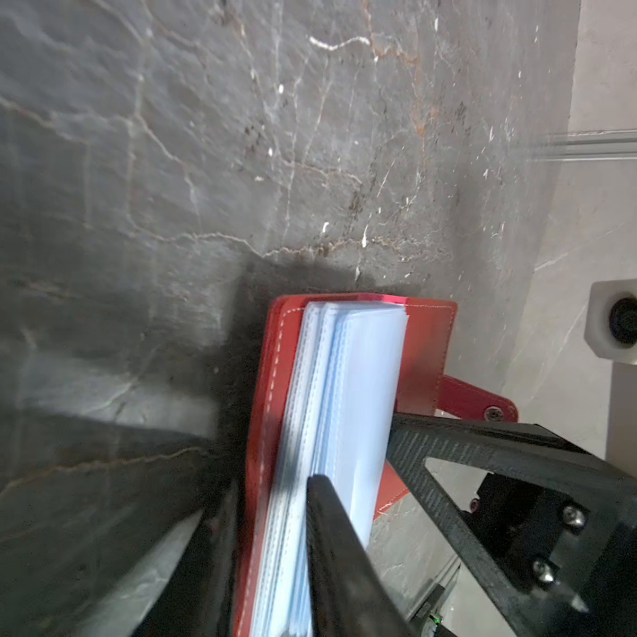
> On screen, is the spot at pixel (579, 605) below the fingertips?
yes
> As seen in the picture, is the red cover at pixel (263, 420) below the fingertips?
no
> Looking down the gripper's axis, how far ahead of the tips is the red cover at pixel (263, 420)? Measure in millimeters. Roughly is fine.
6 mm
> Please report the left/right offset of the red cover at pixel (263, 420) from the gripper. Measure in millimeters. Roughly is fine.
left by 2 mm
